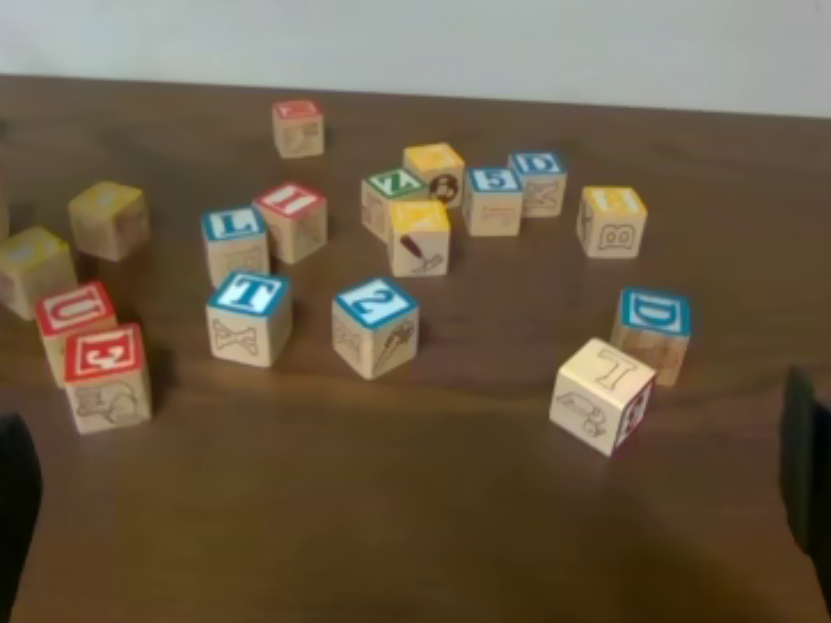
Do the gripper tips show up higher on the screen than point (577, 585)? yes
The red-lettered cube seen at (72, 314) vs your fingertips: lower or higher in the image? higher
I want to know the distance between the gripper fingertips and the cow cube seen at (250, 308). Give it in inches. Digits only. 9.6
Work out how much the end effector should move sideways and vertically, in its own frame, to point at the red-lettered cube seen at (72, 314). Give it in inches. left: 5.7, down: 4.1
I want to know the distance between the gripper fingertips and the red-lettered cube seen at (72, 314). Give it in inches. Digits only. 10.6
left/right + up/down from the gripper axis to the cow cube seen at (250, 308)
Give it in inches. left: 2.7, down: 4.2
